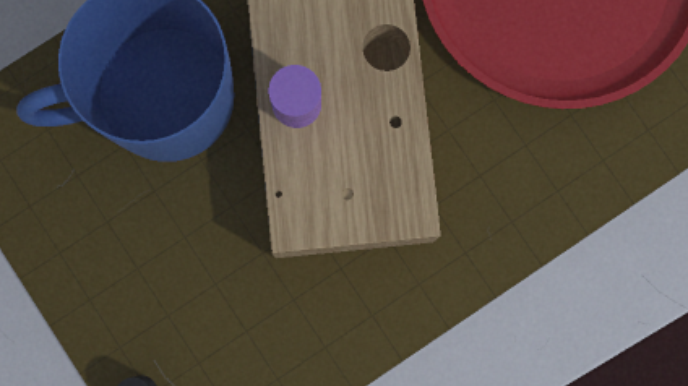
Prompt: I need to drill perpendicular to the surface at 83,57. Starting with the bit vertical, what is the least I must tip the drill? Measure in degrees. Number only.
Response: 87

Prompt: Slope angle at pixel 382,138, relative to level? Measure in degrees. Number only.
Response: 0

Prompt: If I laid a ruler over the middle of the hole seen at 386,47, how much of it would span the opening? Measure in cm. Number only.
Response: 3

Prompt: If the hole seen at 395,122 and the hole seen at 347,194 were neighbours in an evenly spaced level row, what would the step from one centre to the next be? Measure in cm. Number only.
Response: 5

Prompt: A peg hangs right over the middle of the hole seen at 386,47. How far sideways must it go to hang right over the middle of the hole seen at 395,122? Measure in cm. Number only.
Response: 4

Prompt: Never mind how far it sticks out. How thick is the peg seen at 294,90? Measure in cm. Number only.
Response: 3

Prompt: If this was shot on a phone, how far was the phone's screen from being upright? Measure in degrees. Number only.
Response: 83

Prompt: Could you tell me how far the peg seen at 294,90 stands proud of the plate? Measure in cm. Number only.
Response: 3

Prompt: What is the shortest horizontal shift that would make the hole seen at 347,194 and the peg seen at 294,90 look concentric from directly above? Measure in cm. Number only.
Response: 6

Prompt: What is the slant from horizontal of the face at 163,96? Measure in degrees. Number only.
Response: 0

